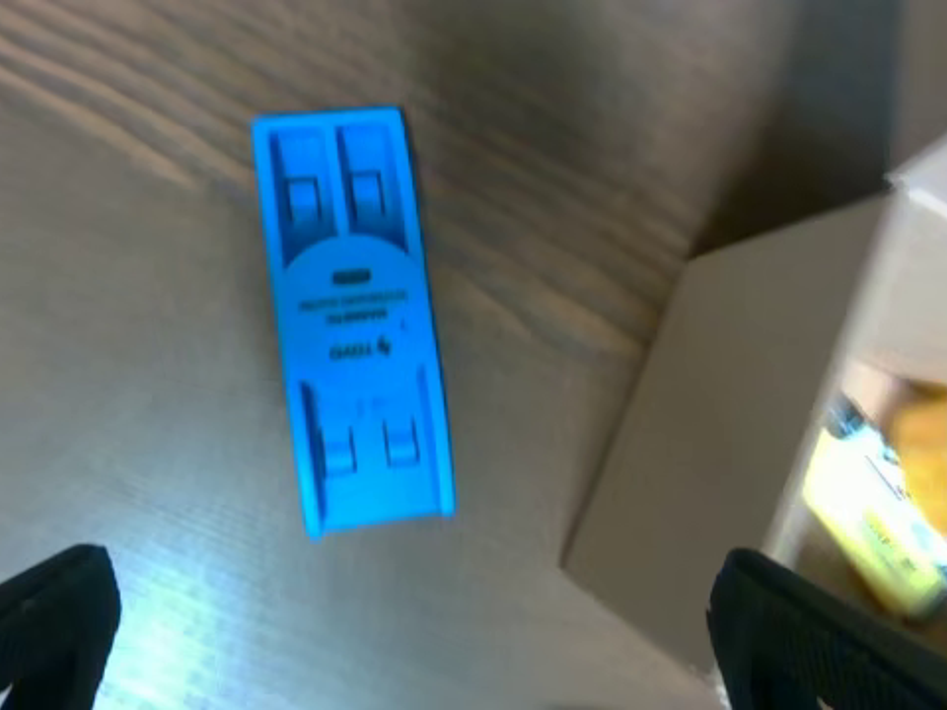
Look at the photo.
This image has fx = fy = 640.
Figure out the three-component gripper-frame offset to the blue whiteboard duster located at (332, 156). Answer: Travel 2.6 centimetres left, 3.7 centimetres up and 15.6 centimetres forward.
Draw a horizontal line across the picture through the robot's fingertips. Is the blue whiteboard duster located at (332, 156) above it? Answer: Yes.
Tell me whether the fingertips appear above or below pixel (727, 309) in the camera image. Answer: In the camera image, the fingertips are below pixel (727, 309).
